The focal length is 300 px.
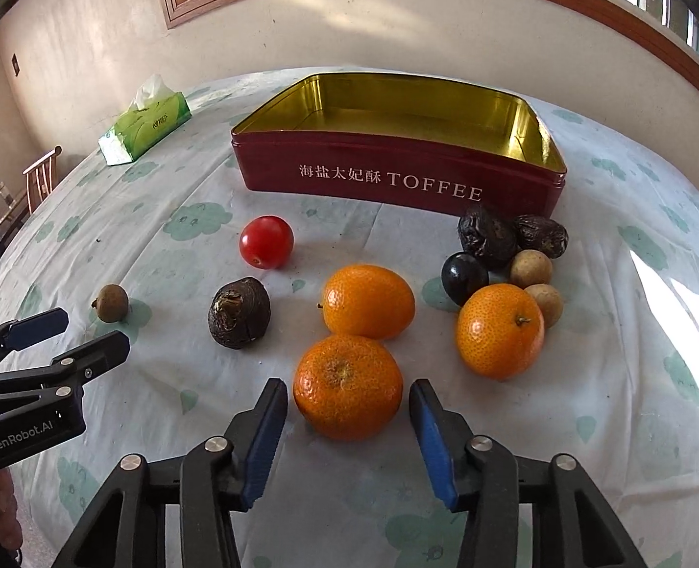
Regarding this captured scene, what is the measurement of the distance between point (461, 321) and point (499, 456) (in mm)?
64

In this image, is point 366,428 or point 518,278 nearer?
point 366,428

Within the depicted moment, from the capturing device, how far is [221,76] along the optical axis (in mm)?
663

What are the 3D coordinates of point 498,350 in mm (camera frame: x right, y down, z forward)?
(58, 25, 105)

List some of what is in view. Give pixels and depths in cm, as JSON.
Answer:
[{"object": "dark wrinkled fruit", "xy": [239, 312], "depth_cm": 13.3}, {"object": "red tomato", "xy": [266, 242], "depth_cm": 15.6}, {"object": "red toffee tin", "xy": [398, 182], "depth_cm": 18.1}]

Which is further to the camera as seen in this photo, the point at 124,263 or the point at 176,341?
the point at 124,263

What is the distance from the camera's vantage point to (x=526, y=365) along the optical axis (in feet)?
0.349

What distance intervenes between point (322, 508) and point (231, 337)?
0.087 m

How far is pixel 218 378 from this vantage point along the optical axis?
0.434ft

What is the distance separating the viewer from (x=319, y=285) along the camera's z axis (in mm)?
162

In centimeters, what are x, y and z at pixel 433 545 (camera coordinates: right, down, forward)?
(3.4, 10.2, 8.2)

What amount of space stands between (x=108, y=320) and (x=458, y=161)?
23.7 centimetres

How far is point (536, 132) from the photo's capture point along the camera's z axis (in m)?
0.199

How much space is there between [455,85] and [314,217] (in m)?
0.220

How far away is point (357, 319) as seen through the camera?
118mm

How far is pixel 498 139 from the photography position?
0.863 ft

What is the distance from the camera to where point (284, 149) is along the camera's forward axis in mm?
182

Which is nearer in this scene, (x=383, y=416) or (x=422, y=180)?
(x=383, y=416)
